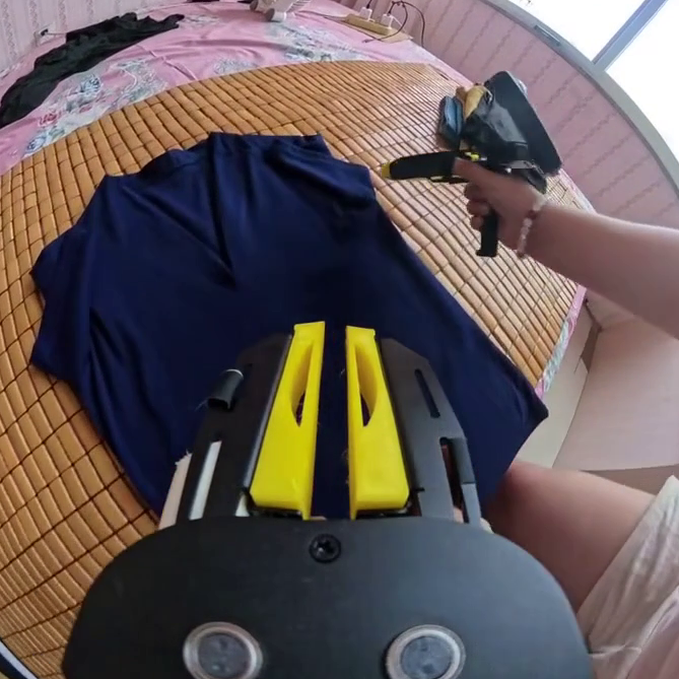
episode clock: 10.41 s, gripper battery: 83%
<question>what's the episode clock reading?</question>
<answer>The episode clock reads 10.41 s.</answer>
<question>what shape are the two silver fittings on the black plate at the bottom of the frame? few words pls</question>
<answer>Round, like discs</answer>
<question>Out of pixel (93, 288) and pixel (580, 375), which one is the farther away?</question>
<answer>Comparing pixel (580, 375) and pixel (93, 288), the more distant object is pixel (580, 375).</answer>
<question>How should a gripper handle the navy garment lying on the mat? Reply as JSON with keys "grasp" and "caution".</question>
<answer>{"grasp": "pinch a loose edge of the fabric between the jaws", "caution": "lift gently so the cloth doesn't snag or bunch up"}</answer>
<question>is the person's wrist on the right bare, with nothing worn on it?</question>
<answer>No, there's a beaded bracelet on it.</answer>
